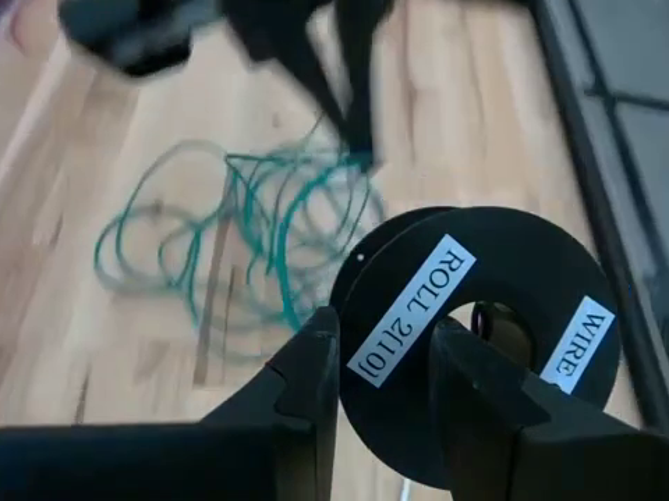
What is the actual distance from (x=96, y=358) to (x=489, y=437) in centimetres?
31.3

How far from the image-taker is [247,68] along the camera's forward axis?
1.520ft

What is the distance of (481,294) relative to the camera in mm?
107

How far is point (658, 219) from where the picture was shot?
5.094ft

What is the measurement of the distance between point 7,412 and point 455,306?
12.30 inches

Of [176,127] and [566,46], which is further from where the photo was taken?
[566,46]

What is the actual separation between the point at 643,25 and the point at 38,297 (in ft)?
8.85

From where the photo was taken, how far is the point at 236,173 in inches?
15.86

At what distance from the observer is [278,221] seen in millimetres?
388

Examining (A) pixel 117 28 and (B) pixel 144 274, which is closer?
(A) pixel 117 28

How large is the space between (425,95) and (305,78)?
35.6 centimetres

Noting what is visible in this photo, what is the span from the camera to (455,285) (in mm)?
106

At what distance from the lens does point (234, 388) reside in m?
0.32

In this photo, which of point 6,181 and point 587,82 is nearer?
point 6,181

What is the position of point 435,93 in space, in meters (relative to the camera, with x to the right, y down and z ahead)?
(0.112, -0.174, 0.499)

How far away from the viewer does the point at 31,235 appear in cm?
34.3

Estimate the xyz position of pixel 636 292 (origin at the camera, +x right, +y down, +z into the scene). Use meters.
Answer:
(0.272, 0.038, 0.400)
